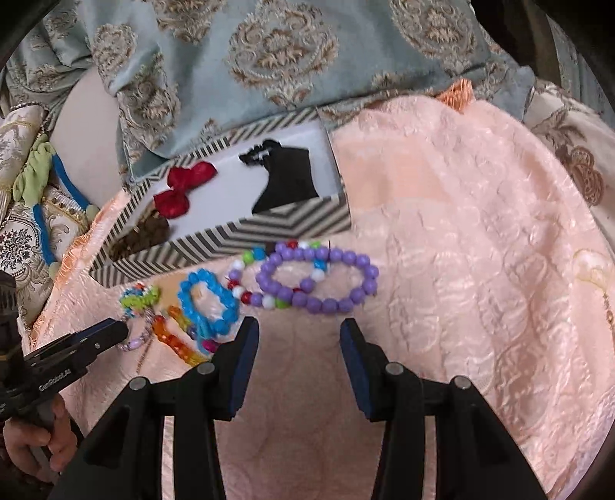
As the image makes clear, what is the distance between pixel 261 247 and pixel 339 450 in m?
0.153

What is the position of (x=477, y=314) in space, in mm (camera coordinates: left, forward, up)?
(-100, 102, -29)

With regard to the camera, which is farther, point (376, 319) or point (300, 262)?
point (300, 262)

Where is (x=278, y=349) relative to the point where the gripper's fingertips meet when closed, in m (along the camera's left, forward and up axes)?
(0.013, 0.004, -0.014)

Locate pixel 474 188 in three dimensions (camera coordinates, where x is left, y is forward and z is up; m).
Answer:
(-0.156, 0.158, 0.066)

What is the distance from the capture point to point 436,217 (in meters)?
0.156

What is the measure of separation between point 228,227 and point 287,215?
47mm

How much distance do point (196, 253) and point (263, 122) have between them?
0.778ft

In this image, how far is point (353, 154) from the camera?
0.822ft

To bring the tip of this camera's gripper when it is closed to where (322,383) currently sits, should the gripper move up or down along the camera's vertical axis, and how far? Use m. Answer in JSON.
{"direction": "down", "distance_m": 0.026}

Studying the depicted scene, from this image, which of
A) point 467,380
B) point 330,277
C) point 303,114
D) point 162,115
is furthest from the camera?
point 162,115

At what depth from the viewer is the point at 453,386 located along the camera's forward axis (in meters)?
0.061

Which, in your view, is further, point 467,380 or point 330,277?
point 330,277

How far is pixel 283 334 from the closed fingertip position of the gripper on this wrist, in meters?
0.015

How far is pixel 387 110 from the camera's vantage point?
272 mm

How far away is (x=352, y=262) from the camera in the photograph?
0.152 metres

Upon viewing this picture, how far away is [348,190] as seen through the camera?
20.8 cm

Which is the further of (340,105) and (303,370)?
(340,105)

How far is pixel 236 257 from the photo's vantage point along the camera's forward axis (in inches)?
7.73

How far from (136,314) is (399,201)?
26.3cm

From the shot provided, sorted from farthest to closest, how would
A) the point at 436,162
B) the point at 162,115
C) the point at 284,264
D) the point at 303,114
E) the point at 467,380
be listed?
the point at 162,115
the point at 303,114
the point at 436,162
the point at 284,264
the point at 467,380

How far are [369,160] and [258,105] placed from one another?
10.14 inches

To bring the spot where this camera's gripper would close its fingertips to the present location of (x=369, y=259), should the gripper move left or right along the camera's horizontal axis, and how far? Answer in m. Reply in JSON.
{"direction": "right", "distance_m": 0.044}

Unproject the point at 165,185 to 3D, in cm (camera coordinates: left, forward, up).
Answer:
(24.5, 36.9, 14.2)

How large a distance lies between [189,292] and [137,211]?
256 millimetres

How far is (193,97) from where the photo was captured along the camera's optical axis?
1.182 ft

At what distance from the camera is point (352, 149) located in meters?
0.257
